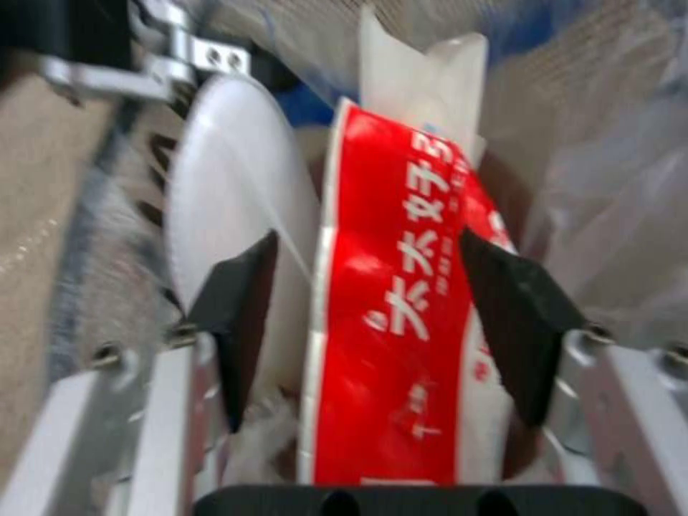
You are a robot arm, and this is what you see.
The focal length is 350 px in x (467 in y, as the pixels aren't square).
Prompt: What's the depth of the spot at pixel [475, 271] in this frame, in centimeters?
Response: 12.1

